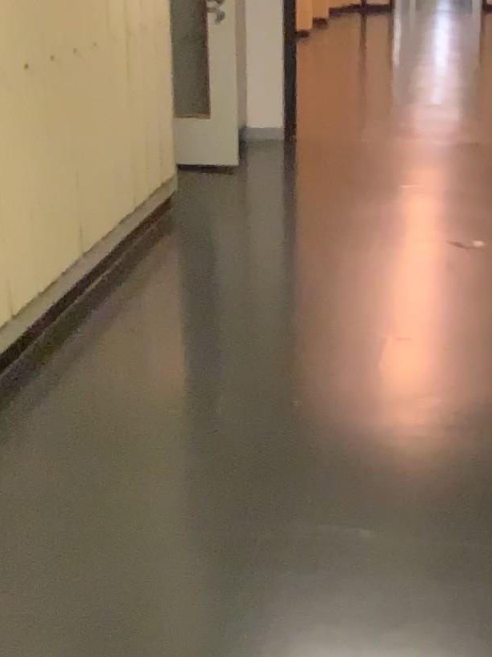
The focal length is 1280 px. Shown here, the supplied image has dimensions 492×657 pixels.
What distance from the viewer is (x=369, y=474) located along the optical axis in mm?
3498

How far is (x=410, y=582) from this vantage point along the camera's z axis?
290cm

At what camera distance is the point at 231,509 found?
3298mm

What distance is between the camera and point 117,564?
3025 mm
